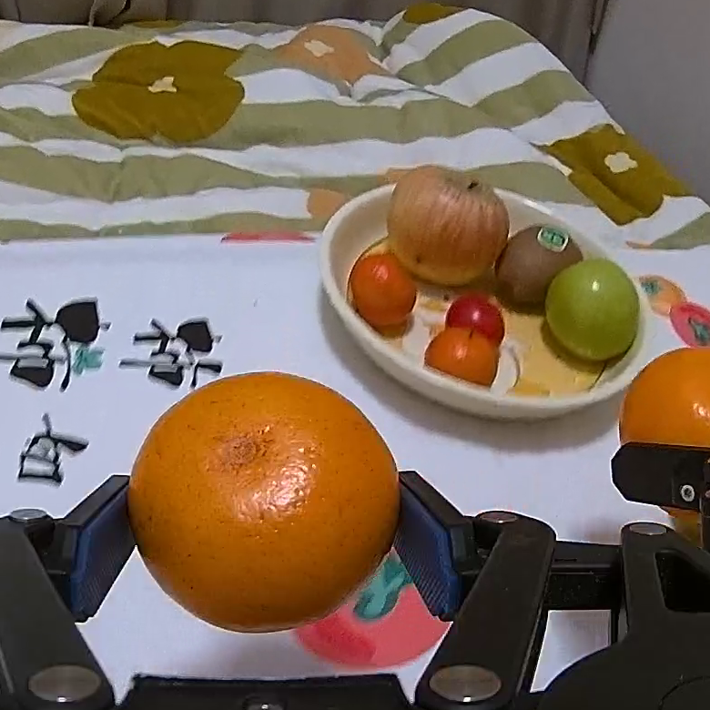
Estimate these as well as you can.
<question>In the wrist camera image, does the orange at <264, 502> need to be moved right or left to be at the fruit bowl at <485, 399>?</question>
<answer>right</answer>
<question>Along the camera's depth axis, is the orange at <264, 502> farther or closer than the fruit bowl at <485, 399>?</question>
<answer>closer</answer>
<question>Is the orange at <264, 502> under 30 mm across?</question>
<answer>no</answer>
